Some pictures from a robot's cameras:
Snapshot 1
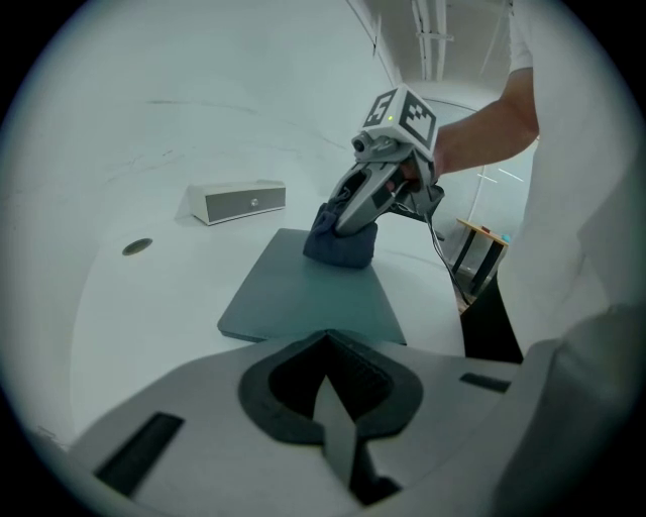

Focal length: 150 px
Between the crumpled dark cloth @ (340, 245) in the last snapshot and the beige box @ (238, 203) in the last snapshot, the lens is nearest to the crumpled dark cloth.
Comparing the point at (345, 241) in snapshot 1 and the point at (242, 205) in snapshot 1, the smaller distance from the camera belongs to the point at (345, 241) in snapshot 1.
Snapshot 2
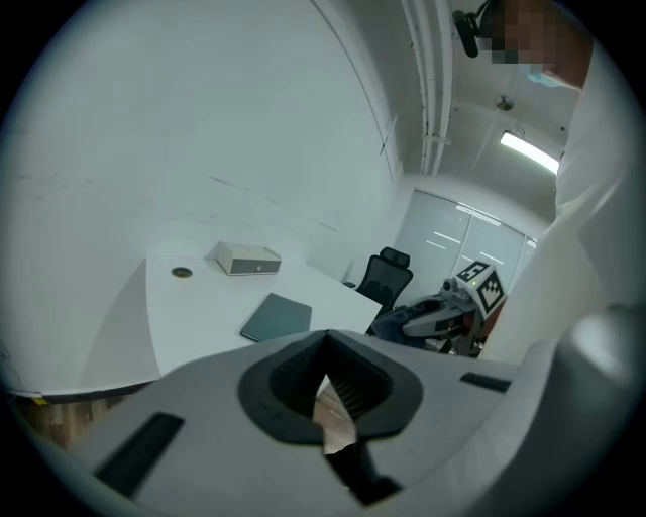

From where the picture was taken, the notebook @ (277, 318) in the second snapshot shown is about 36 cm away.
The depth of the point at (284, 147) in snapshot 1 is 48 cm.
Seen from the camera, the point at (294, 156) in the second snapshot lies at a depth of 62 cm.
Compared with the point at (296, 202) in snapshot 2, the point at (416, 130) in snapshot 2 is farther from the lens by 110 cm.
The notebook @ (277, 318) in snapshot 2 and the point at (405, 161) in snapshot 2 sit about 289 cm from each other.
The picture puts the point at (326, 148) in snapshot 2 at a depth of 75 cm.
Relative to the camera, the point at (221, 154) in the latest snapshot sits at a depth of 39 cm.
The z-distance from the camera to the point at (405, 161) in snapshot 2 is 212 cm.
